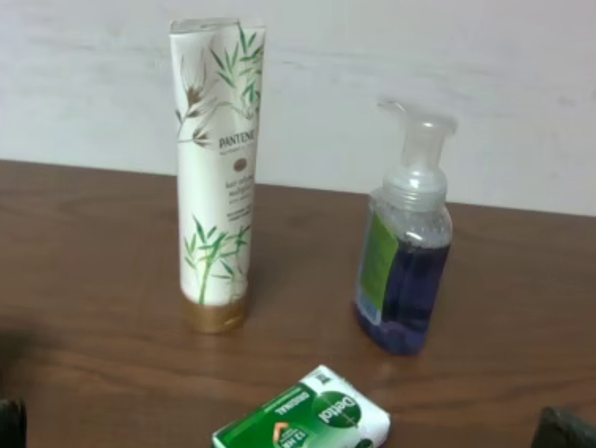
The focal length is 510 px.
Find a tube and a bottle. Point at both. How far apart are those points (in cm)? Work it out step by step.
Tube: at (214, 163), depth ≈ 31.3 cm
Bottle: at (403, 246), depth ≈ 33.1 cm
Offset in the image plane ≈ 13.0 cm
Depth offset = 33.1 - 31.3 = 1.8 cm
Distance = sqrt(offset in the image plane^2 + depth offset^2) = sqrt(13.0^2 + 1.8^2) = 13.1 cm
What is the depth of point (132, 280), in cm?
43.1
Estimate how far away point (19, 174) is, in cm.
59.1
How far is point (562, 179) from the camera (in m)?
0.59
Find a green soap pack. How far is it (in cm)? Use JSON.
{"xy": [301, 440], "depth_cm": 26.5}
